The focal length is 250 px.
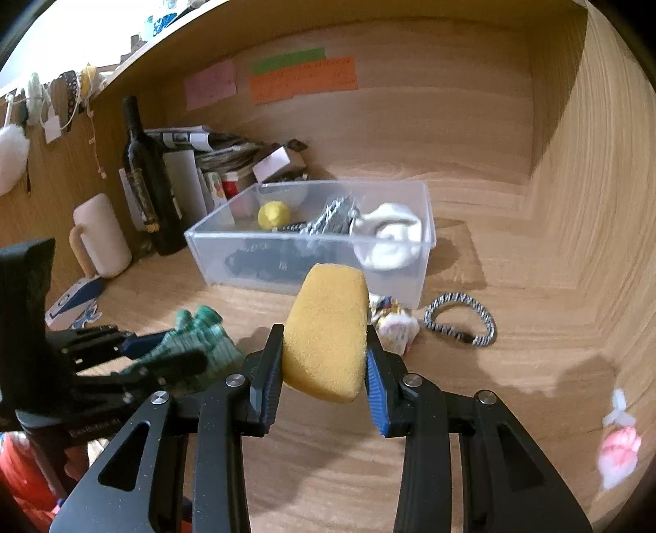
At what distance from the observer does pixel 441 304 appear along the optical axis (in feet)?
0.717

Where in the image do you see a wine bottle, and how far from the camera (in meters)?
(144,176), 0.308 meters

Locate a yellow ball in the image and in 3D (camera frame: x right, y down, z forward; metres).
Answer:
[274, 215], at (-0.069, -0.079, 0.351)

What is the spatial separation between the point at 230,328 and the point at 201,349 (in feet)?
0.259

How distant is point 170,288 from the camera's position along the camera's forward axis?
30.8 cm

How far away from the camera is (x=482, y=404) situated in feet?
0.202

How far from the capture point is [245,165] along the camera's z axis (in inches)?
15.98

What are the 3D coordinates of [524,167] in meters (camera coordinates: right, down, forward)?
(0.358, -0.184, 0.311)

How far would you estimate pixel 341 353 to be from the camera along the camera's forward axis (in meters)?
0.098

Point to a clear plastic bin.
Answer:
[230, 242]

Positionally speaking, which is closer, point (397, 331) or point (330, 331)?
point (330, 331)

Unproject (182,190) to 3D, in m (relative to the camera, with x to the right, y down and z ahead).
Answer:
(-0.266, -0.154, 0.410)

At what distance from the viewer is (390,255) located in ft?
0.635

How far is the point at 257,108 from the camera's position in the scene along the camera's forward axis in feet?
1.339

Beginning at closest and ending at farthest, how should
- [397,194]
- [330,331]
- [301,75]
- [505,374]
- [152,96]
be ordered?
[330,331] < [505,374] < [397,194] < [301,75] < [152,96]

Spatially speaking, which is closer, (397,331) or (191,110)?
(397,331)

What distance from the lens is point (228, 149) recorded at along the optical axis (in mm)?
370

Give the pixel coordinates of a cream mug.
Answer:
(103,238)

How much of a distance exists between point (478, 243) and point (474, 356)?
0.617ft

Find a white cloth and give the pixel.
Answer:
(390, 238)

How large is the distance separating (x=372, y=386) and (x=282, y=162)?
0.389m

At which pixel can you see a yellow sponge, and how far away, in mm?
[328, 332], 105 mm

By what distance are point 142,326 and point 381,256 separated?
286 mm
